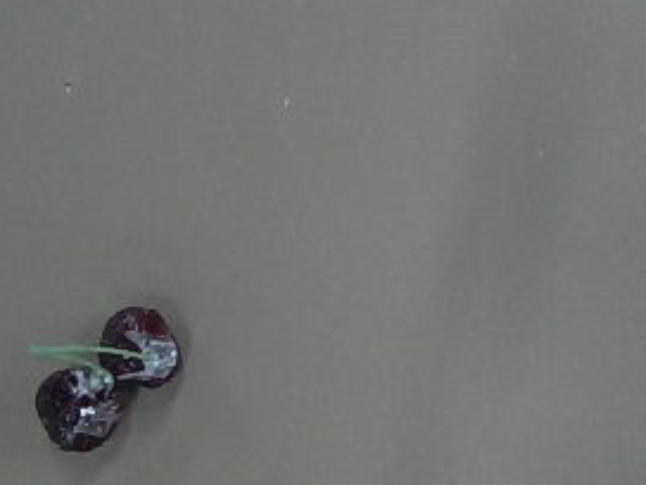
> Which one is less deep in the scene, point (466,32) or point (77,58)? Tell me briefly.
Point (466,32) is nearer.
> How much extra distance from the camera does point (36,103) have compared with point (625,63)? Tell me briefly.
I'd say 0.080 m.
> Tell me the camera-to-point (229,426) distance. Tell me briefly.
0.352 m or so.
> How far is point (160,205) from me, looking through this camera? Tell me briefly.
0.373 m, roughly.
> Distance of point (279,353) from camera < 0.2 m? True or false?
False
